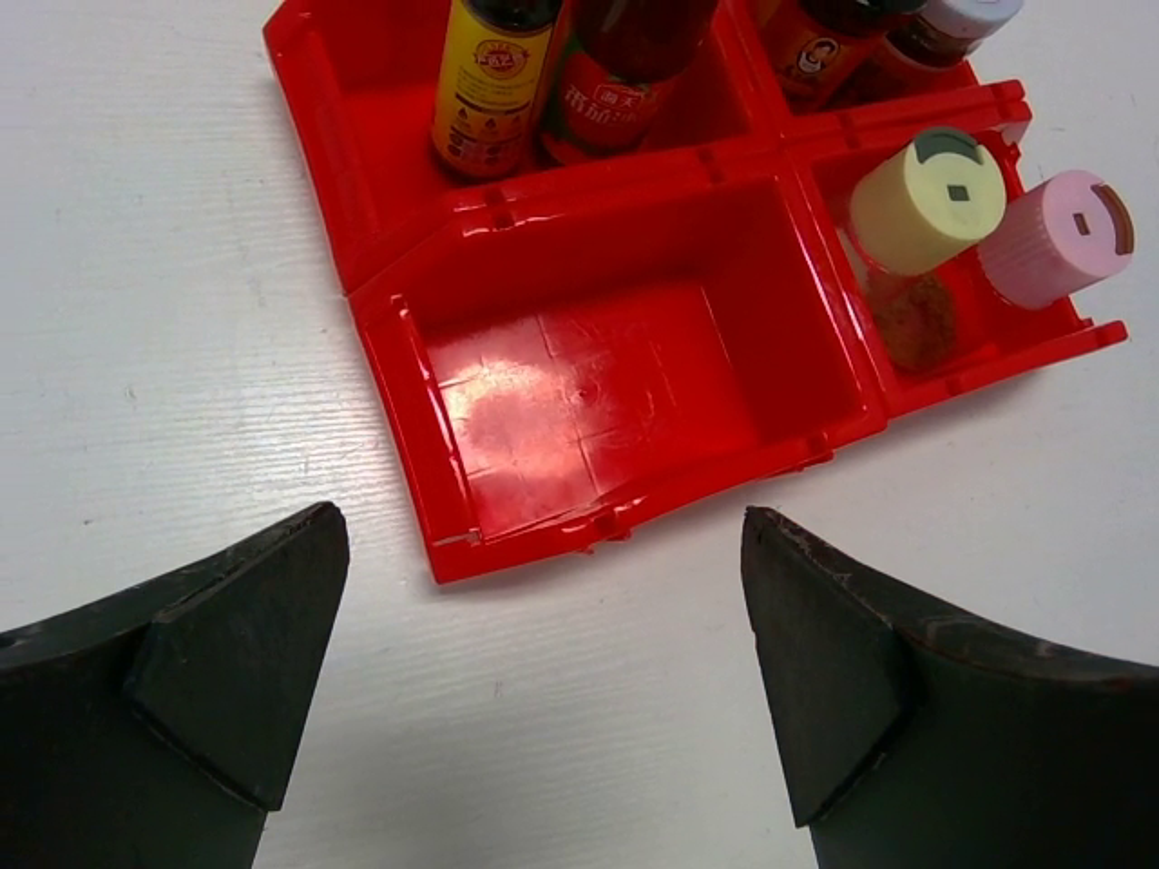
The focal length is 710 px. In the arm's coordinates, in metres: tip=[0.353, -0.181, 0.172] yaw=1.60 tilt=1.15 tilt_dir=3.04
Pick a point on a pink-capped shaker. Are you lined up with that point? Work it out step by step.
Pink-capped shaker: at (1063, 236)
Going straight down, the gripper lands at: (463, 561)
Gap right in the image ≈ 0.218 m
Gap up in the image ≈ 0.124 m
Image right, in the arm's axes = (cos(yaw), sin(yaw)) = (cos(1.60), sin(1.60)) = (-0.029, 1.000)
Image up, in the arm's axes = (-sin(yaw), cos(yaw)) = (-1.000, -0.029)
Move = gap right × image right + gap up × image up = 0.218 × (-0.029, 1.000) + 0.124 × (-1.000, -0.029) = (-0.130, 0.214) m
Goal = tip + move = (0.353, -0.181) + (-0.130, 0.214) = (0.223, 0.033) m
Length of the move = √((-0.130)² + 0.214²) = 0.250 m
Lined up (within 0.02 m)? 0.250 ≥ 0.02, so no
